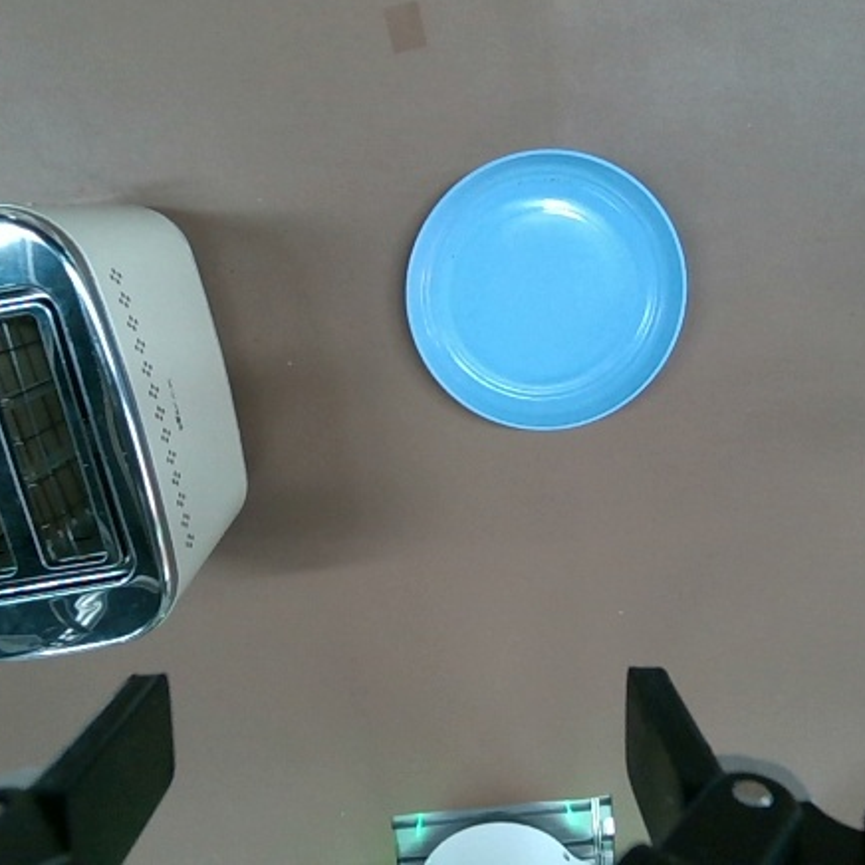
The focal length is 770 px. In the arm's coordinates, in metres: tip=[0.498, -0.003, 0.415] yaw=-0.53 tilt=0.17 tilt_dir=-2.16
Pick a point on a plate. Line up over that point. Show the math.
Plate: pixel (546, 274)
Where the gripper would land: (443, 338)
Offset right in the image ≈ 0.075 m
Offset up in the image ≈ 0.044 m
Image right, in the arm's axes = (cos(yaw), sin(yaw)) = (cos(-0.53), sin(-0.53)) = (0.863, -0.506)
Image up, in the arm's axes = (-sin(yaw), cos(yaw)) = (0.506, 0.863)
Move = offset right × image right + offset up × image up = 0.075 × (0.863, -0.506) + 0.044 × (0.506, 0.863) = (0.087, 0.000) m
Goal = tip + move = (0.498, -0.003) + (0.087, 0.000) = (0.585, -0.003) m
Length of the move = √(0.087² + 0.000²) = 0.087 m
Lined up already (within 0.02 m)? 0.087 ≥ 0.02, so no
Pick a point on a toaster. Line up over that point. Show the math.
Toaster: pixel (20, 358)
Where the gripper would land: (443, 338)
Offset right in the image ≈ -0.220 m
Offset up in the image ≈ 0.024 m (as if seen from straight overhead; perspective puts the point's pixel below the landing spot)
Image right, in the arm's axes = (cos(yaw), sin(yaw)) = (cos(-0.53), sin(-0.53)) = (0.863, -0.506)
Image up, in the arm's axes = (-sin(yaw), cos(yaw)) = (0.506, 0.863)
Move = offset right × image right + offset up × image up = -0.220 × (0.863, -0.506) + 0.024 × (0.506, 0.863) = (-0.178, 0.132) m
Goal = tip + move = (0.498, -0.003) + (-0.178, 0.132) = (0.320, 0.129) m
Length of the move = √((-0.178)² + 0.132²) = 0.222 m
Lined up already (within 0.02 m)? 0.222 ≥ 0.02, so no
